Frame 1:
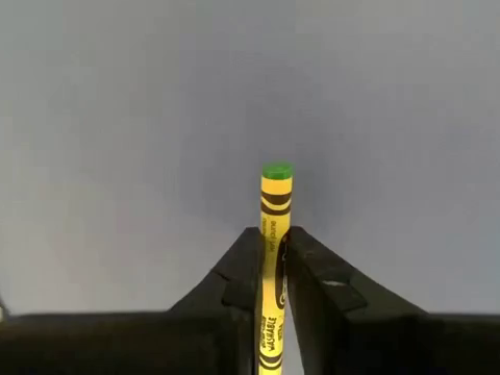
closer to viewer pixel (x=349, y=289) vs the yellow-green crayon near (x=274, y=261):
pixel (x=349, y=289)
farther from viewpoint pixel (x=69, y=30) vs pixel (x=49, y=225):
pixel (x=49, y=225)
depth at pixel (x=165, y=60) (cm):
9.3
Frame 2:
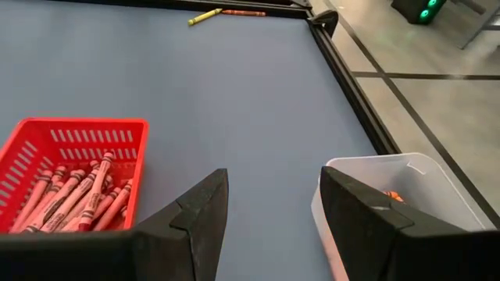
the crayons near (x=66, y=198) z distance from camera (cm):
22.9
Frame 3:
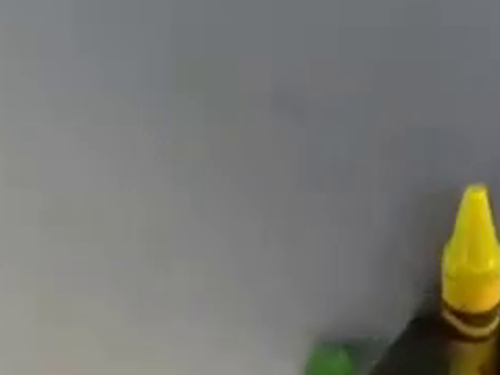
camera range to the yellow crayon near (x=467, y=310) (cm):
9.2
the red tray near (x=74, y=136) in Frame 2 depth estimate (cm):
25.2
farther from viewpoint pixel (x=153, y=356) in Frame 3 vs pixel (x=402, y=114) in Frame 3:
pixel (x=153, y=356) in Frame 3
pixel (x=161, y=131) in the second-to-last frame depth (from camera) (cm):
31.8
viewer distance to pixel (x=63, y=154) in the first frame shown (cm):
10.8
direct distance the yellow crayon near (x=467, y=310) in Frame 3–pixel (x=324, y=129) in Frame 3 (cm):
3.5
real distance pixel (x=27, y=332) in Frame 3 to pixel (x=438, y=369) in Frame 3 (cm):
5.8
